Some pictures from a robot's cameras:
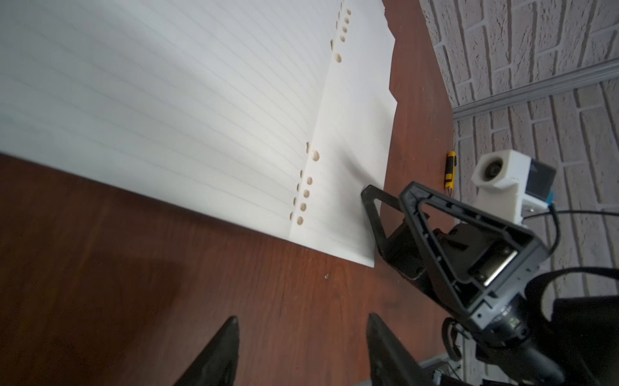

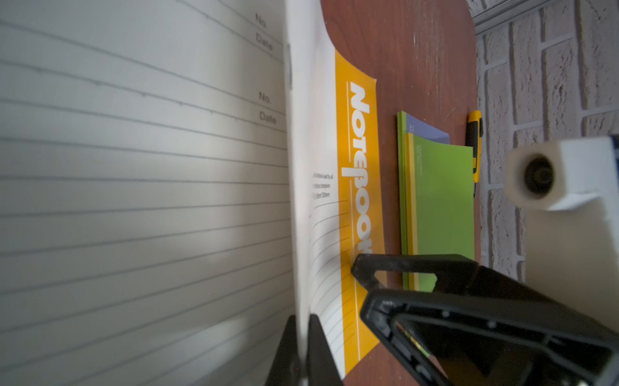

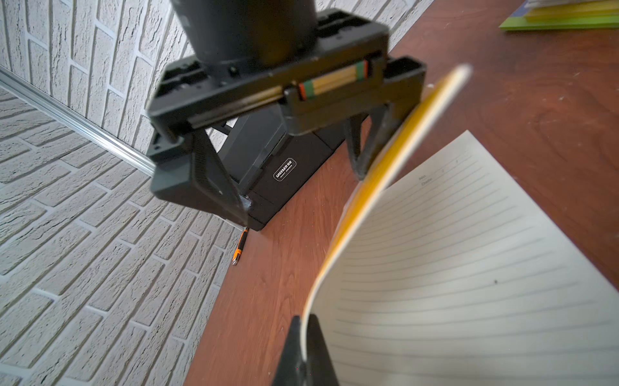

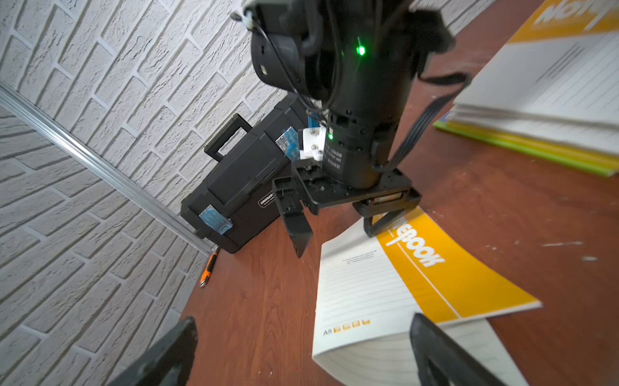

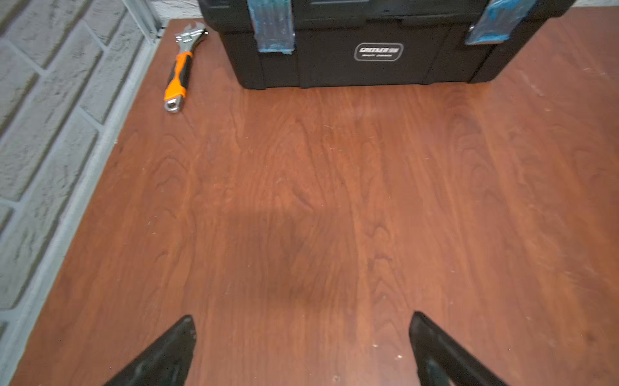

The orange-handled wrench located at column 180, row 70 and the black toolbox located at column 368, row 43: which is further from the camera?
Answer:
the orange-handled wrench
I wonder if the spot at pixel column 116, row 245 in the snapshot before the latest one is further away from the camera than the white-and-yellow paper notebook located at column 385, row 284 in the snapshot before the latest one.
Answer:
yes
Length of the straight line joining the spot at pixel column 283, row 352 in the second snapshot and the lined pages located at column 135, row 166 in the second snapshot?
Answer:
73 mm
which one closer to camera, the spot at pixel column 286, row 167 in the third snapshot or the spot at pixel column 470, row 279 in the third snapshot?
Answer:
the spot at pixel column 470, row 279 in the third snapshot
